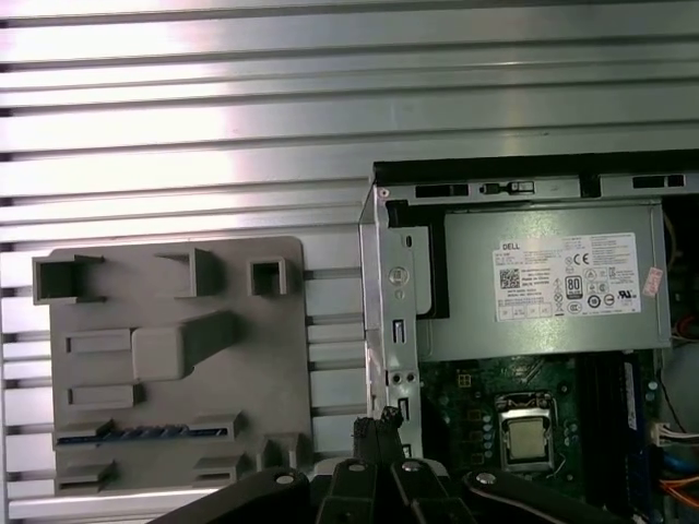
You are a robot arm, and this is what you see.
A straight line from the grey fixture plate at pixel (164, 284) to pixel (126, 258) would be 41 mm long.
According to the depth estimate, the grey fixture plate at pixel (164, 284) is 369 mm from the camera.
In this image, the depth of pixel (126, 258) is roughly 370 mm.
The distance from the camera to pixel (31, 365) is 373 mm.
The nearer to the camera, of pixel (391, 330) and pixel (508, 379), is pixel (391, 330).
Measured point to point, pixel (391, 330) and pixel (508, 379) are 203 mm apart.
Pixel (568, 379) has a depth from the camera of 366 mm.
